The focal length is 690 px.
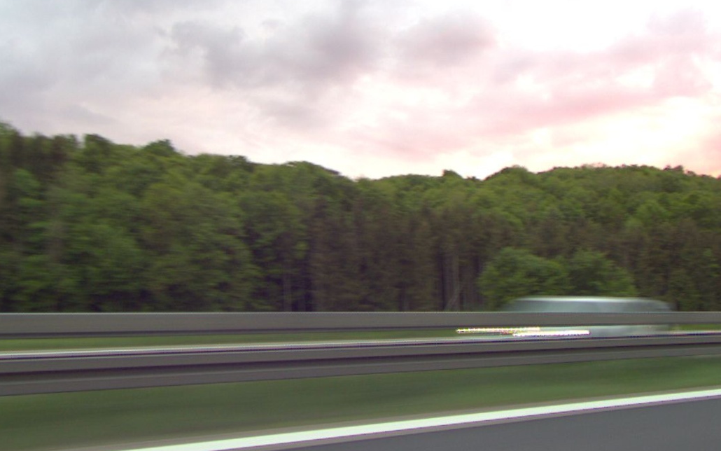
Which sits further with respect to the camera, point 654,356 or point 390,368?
point 654,356

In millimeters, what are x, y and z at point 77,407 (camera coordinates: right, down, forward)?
(-3102, 1904, 7133)

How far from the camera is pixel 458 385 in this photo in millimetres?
9758

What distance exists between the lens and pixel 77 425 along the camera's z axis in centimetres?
682

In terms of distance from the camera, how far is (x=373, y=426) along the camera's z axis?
7.42m

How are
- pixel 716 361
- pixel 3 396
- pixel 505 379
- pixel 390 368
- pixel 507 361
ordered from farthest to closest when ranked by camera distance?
1. pixel 716 361
2. pixel 505 379
3. pixel 507 361
4. pixel 390 368
5. pixel 3 396

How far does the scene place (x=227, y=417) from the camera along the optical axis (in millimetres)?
7696

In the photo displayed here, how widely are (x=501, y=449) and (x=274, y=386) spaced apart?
2.48 metres

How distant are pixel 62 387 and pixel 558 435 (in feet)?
16.8

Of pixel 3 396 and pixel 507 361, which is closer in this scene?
pixel 3 396

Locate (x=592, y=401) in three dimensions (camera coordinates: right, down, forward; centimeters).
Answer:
(320, 237, 986)

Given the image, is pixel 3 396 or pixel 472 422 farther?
pixel 472 422

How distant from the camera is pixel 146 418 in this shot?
7.17 metres

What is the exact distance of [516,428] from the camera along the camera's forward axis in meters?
7.77

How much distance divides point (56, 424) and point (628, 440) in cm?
596

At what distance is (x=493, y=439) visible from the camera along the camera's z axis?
23.5 feet

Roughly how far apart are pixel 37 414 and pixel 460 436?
4384mm

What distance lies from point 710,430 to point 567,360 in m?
2.50

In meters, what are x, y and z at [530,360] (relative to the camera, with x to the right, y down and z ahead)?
(2.39, 1.85, 10.02)

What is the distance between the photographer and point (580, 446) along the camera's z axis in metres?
6.98

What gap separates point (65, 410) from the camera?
7.00 meters

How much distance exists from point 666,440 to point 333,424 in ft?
11.6

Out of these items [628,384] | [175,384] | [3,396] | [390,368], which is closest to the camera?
[3,396]
